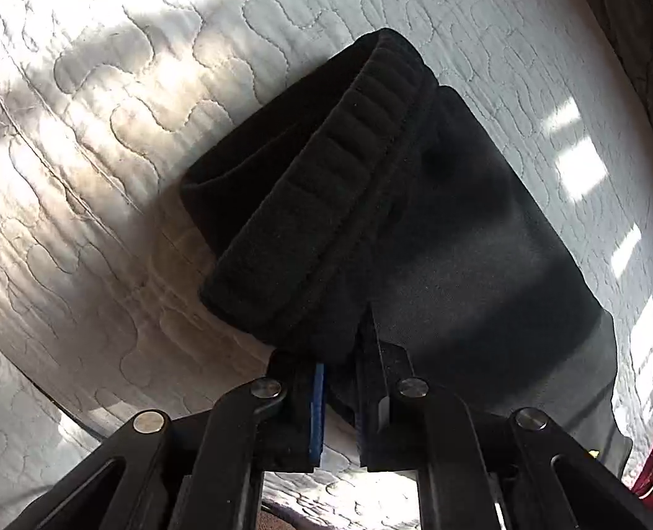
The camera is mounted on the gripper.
Weighing pixel [92, 26] against pixel [593, 56] for camera distance, the nearer is pixel [92, 26].
The depth at pixel [164, 241] is 0.135 m.
From the camera's viewpoint, the farther of pixel [629, 307] and pixel [60, 460] is pixel [629, 307].
Of pixel [622, 247] and pixel [244, 23], the one sitting further away is pixel [622, 247].
The segment joining pixel [629, 307] and pixel [164, 241] has a length of 0.386 m.
The distance from pixel [92, 26] to pixel [244, 23] is 0.060 m.
